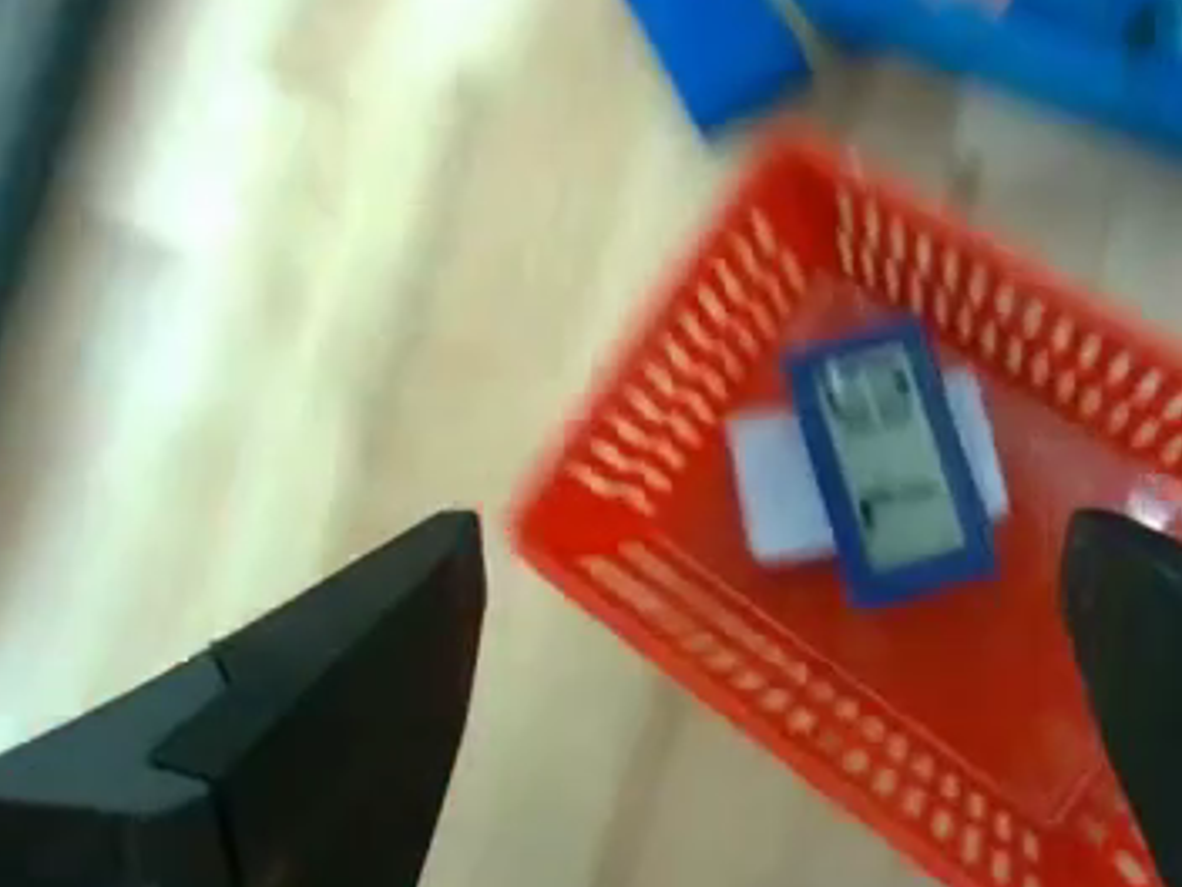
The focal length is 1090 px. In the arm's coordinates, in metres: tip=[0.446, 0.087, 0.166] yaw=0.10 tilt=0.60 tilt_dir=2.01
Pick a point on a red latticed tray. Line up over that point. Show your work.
Red latticed tray: at (706, 475)
Going straight down, the gripper lands at: (873, 579)
Gap right in the picture: about -0.043 m
Gap up in the picture: about 0.027 m
Picture right, in the arm's axes = (cos(yaw), sin(yaw)) = (cos(0.10), sin(0.10)) = (0.995, 0.100)
Picture up, in the arm's axes = (-sin(yaw), cos(yaw)) = (-0.100, 0.995)
Move = gap right * picture right + gap up * picture up = -0.043 * (0.995, 0.100) + 0.027 * (-0.100, 0.995) = (-0.045, 0.023) m
Target = tip + move = (0.446, 0.087) + (-0.045, 0.023) = (0.401, 0.110) m
Distance to move = sqrt((-0.045)^2 + 0.023^2) = 0.051 m
Lined up before moving (within 0.02 m)? 0.051 >= 0.02, so no
